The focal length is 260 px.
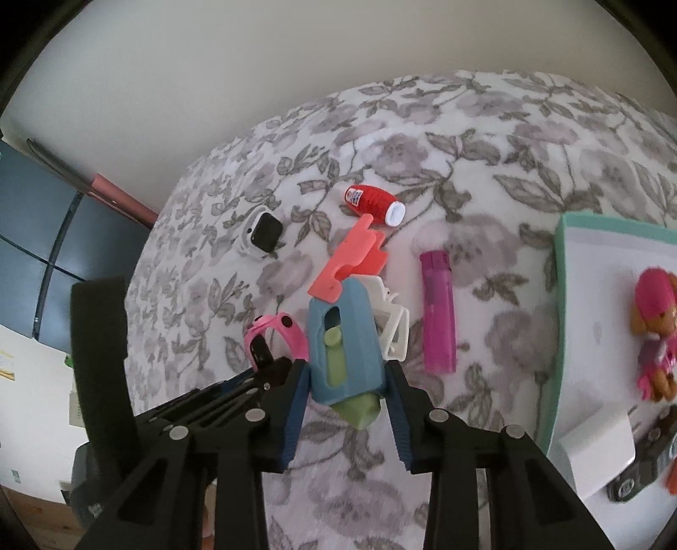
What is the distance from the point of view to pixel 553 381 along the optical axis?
4.34 inches

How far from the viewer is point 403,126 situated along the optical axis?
9.09 inches

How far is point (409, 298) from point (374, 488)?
13.4 cm

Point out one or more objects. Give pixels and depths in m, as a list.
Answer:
- teal-rimmed box [563, 296]: 0.102 m
- pink watch [292, 334]: 0.169 m
- blue toy [339, 334]: 0.122 m
- purple lighter [438, 313]: 0.153 m

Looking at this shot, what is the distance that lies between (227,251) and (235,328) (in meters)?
0.114

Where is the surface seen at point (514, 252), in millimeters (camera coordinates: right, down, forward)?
(114, -30, 146)

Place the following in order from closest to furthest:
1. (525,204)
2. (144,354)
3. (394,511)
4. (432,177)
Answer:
1. (394,511)
2. (525,204)
3. (432,177)
4. (144,354)

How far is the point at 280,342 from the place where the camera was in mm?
216

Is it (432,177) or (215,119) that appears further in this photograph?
(215,119)

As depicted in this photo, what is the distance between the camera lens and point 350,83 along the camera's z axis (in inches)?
13.00

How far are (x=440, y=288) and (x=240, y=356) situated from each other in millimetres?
190

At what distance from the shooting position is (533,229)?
142 millimetres

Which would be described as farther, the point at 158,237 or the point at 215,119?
the point at 158,237

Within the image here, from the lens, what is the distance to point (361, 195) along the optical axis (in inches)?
7.86

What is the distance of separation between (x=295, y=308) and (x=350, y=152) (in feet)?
0.586

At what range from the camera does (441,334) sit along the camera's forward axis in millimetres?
148

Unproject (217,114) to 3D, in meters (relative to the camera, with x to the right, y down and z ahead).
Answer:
(-0.301, -0.439, 0.452)

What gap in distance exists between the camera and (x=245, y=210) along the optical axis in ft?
1.053
